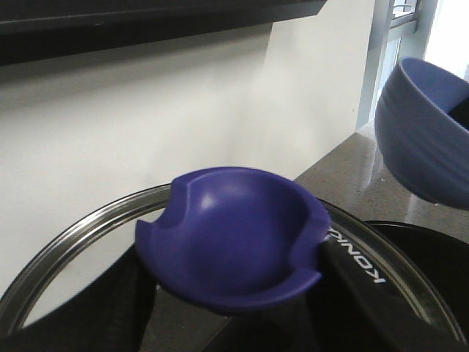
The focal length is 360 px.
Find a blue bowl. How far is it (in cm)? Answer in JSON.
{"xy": [233, 242], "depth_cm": 12.1}
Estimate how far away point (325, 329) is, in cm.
9.7
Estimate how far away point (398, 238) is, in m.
0.385
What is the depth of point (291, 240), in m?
0.118
